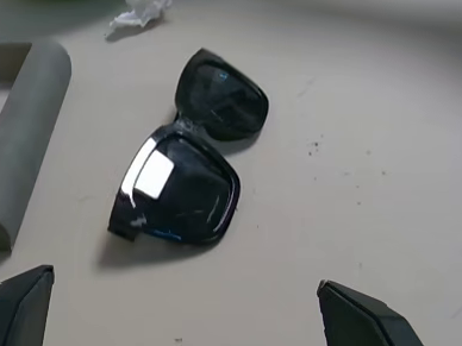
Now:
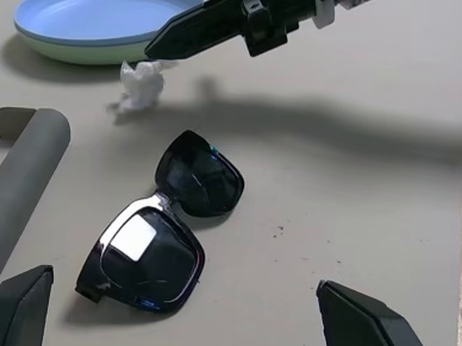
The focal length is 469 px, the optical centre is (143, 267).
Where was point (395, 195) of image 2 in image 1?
[436, 97]
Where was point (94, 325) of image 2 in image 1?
[131, 266]
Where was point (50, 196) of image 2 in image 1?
[60, 136]
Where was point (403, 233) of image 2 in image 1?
[449, 137]
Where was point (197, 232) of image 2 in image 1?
[228, 156]
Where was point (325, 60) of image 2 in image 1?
out of view
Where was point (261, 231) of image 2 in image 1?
[294, 150]
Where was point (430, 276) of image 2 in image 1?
out of view
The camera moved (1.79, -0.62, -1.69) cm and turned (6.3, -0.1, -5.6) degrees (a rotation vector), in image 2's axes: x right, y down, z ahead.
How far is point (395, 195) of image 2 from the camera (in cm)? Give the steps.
Same point in image 1: (436, 97)
Lens distortion: too large to triangulate
Estimated depth ≈ 29.1 cm
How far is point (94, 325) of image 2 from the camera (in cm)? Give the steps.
Same point in image 1: (131, 266)
Lens distortion: small
Corrected for the turn = (131, 266) rotated by (-6.3, 0.1, 5.6) degrees = (129, 317)
Shift in x = 129 - 94 = 35 px
Pixels from centre = 129 - 143 = -14 px
Depth = (focal length × move right - pixels from centre × move ahead) / shift = (469 × 1.79 - (-14) × (-1.69)) / 35 = (839.51 - 23.66) / 35 = 815.85 / 35 = 23.3 cm
